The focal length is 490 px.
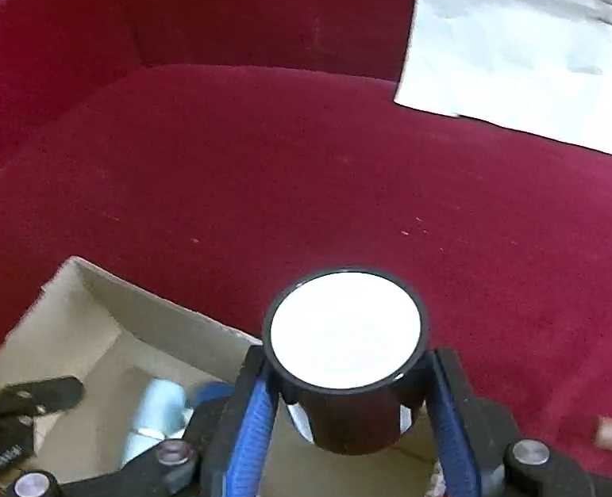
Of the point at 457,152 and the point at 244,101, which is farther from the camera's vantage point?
the point at 244,101

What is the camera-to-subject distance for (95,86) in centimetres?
55.5

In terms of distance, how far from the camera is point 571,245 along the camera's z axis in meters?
0.278

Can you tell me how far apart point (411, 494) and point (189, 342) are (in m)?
0.130

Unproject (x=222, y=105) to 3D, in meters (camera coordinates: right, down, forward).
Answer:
(-0.083, -0.137, 0.456)

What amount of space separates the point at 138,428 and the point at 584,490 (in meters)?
0.212

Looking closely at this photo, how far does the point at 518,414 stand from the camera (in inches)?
8.61

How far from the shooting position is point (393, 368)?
0.318ft

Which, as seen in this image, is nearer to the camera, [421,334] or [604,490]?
[604,490]

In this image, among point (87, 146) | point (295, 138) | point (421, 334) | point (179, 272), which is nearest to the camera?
point (421, 334)

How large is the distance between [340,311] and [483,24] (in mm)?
349

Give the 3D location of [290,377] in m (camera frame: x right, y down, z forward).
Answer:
(-0.003, 0.027, 0.099)

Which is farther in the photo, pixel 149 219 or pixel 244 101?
pixel 244 101

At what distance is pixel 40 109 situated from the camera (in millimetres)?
495

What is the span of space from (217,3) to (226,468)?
0.535m

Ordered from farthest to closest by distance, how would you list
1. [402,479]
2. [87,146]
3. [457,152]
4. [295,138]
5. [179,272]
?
[87,146] → [295,138] → [457,152] → [179,272] → [402,479]

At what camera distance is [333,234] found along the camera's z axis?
0.319m

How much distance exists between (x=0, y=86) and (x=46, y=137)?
0.273ft

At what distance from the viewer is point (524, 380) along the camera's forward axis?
0.230 metres

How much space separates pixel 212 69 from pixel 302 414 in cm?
48.8

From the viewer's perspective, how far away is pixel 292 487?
0.704 feet

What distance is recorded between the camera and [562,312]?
0.250 metres

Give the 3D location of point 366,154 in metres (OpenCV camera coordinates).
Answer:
(0.046, -0.072, 0.368)
